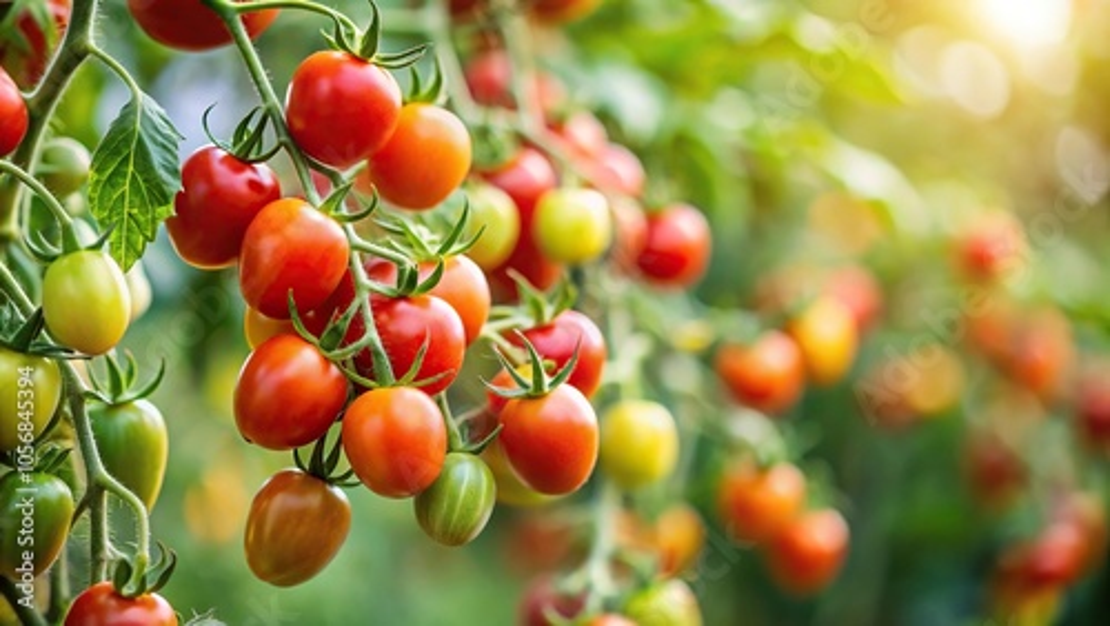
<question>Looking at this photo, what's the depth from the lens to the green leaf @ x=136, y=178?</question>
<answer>56.5 centimeters.</answer>
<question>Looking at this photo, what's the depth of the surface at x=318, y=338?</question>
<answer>56.1 centimeters.</answer>
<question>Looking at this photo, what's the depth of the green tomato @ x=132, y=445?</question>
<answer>57.0 centimeters.</answer>
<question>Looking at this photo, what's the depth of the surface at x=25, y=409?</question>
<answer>53.9 centimeters.</answer>
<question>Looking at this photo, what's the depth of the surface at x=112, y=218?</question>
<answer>56.7 centimeters.</answer>
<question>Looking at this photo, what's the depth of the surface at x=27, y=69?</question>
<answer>61.7 centimeters.</answer>
